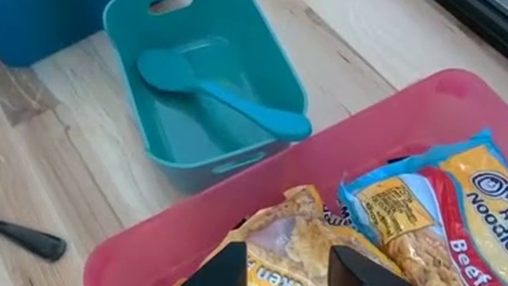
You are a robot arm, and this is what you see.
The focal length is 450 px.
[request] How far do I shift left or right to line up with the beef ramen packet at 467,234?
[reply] 10.7 cm right
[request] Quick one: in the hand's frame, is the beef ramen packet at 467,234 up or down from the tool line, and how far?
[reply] 5.2 cm down
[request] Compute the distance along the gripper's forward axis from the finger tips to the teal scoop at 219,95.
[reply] 20.4 cm
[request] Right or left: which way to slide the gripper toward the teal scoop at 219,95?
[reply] Left
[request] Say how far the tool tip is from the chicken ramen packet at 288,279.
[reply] 13.5 cm
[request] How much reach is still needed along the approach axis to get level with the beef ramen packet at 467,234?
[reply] 11.9 cm
